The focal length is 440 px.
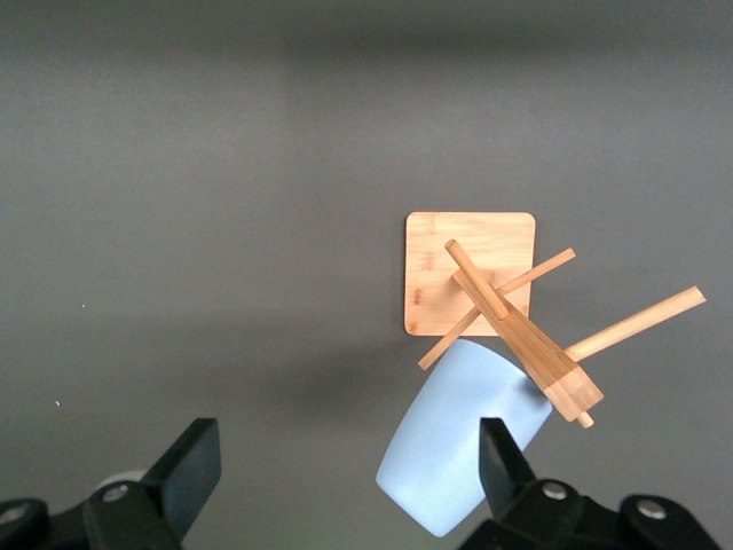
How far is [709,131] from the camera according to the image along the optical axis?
0.534 metres

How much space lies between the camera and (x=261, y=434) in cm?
62.2

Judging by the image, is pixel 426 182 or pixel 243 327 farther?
pixel 243 327

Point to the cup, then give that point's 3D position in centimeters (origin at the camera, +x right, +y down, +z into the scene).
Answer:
(458,442), at (5.3, 9.8, 26.2)

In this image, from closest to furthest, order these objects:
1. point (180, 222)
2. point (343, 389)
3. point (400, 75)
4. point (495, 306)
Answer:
point (495, 306)
point (400, 75)
point (180, 222)
point (343, 389)

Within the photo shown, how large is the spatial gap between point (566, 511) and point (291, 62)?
55.0cm

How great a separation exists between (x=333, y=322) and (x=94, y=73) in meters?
0.426

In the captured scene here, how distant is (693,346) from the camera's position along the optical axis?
58.6cm

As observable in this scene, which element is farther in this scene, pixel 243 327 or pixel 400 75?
pixel 243 327

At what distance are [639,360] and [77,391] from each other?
77.4cm

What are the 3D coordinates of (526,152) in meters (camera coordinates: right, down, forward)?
(0.193, -0.152, 0.544)

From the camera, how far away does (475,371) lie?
10.90 inches

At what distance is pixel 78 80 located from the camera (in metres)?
0.539

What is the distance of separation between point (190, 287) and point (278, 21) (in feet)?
1.140

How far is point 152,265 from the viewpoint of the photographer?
1.902 feet

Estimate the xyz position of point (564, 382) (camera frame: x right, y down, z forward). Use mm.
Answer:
(106, 58, 241)

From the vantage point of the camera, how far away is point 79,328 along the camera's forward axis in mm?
598

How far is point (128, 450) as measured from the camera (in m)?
0.631
